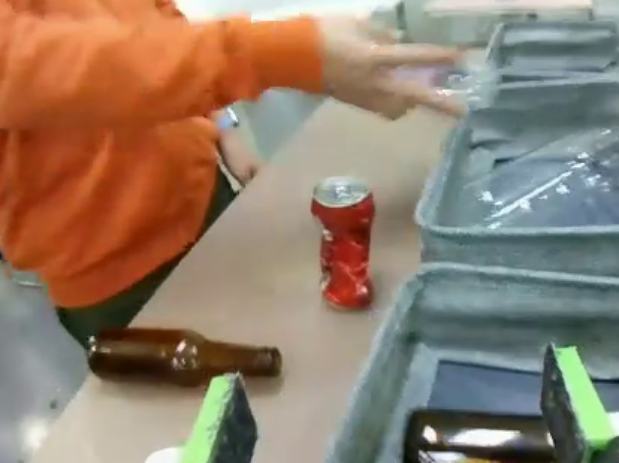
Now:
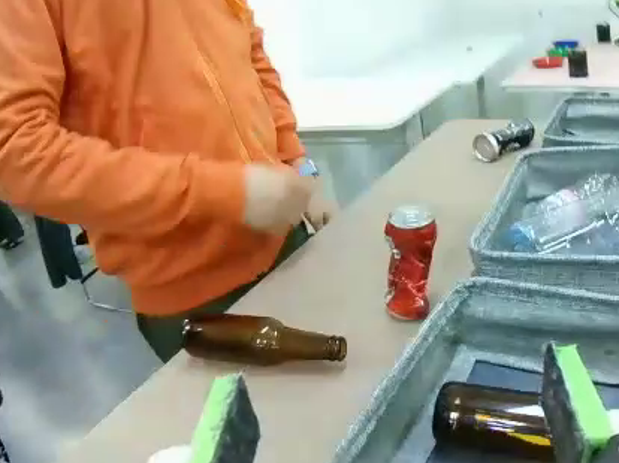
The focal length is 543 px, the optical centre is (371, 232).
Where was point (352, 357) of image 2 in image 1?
[288, 369]
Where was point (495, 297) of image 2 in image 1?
[456, 286]
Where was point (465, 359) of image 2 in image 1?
[426, 360]
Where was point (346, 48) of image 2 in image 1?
out of view
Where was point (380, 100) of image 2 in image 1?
hidden
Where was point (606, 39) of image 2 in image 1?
out of view
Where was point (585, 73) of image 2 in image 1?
out of view
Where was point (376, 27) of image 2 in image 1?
out of view
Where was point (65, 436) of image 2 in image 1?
[10, 434]
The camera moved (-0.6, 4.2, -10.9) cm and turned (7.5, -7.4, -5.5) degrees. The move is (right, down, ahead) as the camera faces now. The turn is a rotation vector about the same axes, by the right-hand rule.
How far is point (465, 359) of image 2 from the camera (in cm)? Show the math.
In image 1: (426, 360)
Lens distortion: small
With the camera's turn undone = (426, 360) rotated by (-7.5, 7.4, 5.5) degrees = (485, 450)
Parallax in y = 450 - 359 = 91 px
Pixels from centre = 450 - 232 = 218 px
Depth = (focal length * move down - pixels from centre * move ahead) / parallax = (543 * 4.2 - 218 * (-10.9)) / 91 = (2280.6 - (-2376.2)) / 91 = 4656.8 / 91 = 51.2 cm
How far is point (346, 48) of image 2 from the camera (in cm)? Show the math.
In image 1: out of view, so can't triangulate
Estimated depth ~ 253.1 cm
